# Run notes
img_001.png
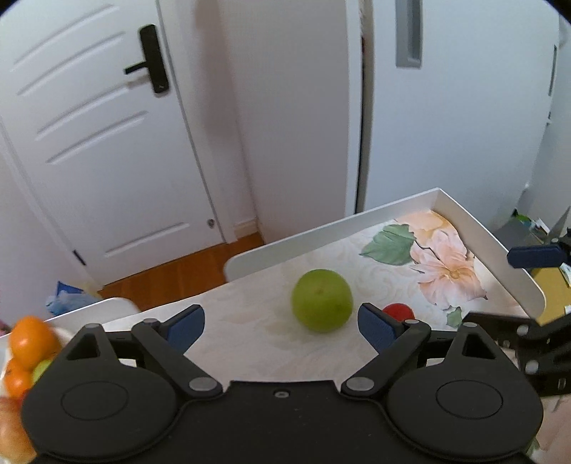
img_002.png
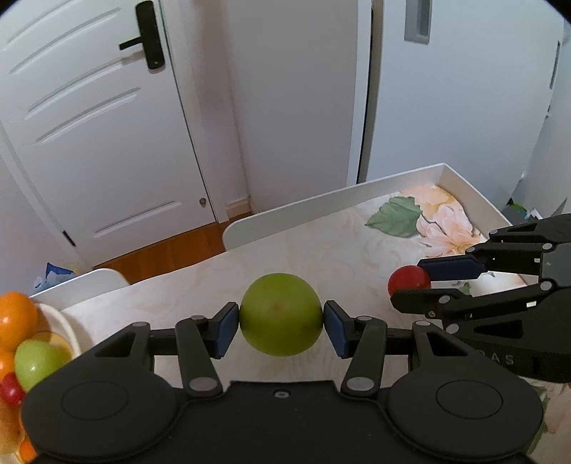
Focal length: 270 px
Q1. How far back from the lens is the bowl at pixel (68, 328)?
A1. 16.5 centimeters

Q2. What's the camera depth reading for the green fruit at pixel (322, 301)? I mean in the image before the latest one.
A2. 19.7 centimeters

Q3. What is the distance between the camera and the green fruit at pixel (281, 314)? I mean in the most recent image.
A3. 13.5 centimeters

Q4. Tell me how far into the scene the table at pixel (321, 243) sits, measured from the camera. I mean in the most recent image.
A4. 24.6 centimeters

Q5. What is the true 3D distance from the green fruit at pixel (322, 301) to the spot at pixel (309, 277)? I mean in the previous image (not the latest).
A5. 2.3 centimeters

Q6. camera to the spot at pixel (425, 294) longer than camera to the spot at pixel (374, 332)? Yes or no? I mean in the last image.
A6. Yes

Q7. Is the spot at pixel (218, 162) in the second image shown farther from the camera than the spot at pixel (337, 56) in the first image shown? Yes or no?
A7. Yes

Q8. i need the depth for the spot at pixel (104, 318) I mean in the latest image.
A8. 20.5 centimeters

